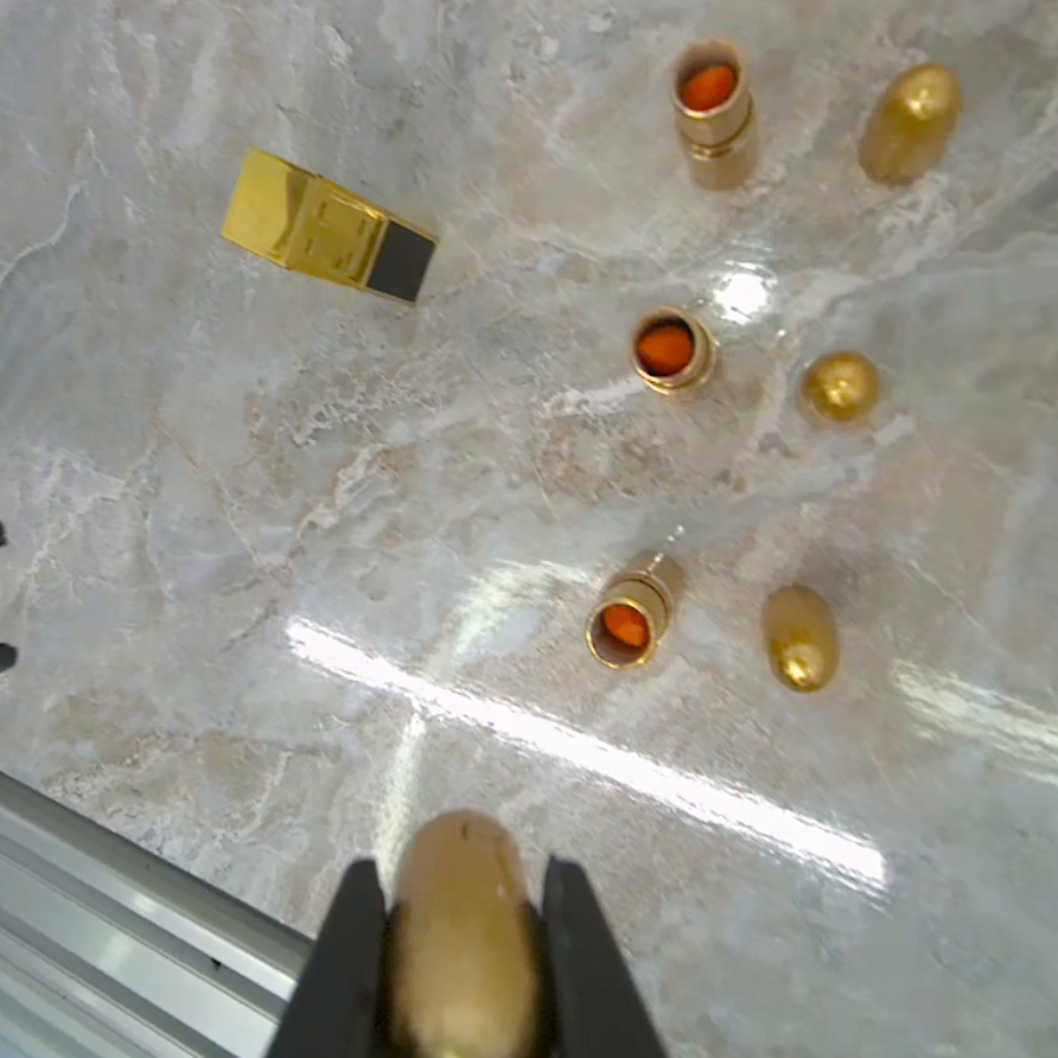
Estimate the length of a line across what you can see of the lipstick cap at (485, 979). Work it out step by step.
Physical size: about 1.4 cm
Opposite edges: (387, 979), (540, 979)
Size in the image = 540 - 387 = 153 px
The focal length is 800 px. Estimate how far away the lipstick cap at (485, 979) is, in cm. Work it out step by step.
Distance from the camera = focal length * physical size / size in the image = 800 * 1.4 / 153 = 7.3 cm
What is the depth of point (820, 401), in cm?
19.3
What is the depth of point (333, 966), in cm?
7.6
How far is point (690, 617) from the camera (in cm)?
23.7
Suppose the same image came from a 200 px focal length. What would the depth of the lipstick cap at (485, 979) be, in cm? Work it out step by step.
Distance from the camera = focal length * physical size / size in the image = 200 * 1.4 / 153 = 1.8 cm
